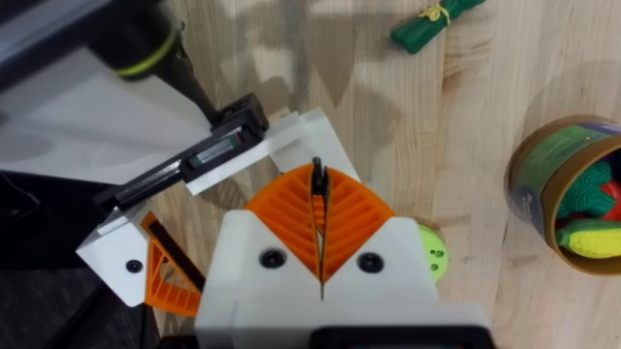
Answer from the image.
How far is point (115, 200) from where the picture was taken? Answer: 20.3 centimetres
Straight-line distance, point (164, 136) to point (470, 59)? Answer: 31.8 centimetres
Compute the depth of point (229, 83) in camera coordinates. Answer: 37.2 centimetres
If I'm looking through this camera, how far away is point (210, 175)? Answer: 19.7 centimetres
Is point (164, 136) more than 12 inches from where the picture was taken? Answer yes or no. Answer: no
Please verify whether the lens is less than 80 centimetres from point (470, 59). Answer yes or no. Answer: yes
